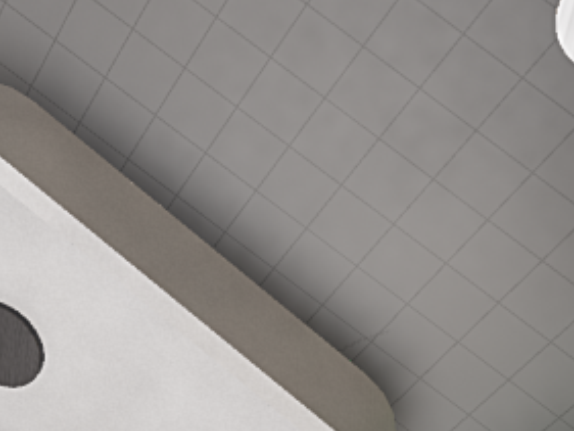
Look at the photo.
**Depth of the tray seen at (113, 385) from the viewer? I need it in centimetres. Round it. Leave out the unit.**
24

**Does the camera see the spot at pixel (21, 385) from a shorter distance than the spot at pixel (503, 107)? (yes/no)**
No

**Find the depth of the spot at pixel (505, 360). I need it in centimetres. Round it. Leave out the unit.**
20

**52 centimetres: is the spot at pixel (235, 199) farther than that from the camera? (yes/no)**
No

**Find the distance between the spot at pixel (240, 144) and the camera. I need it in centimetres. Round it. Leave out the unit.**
20

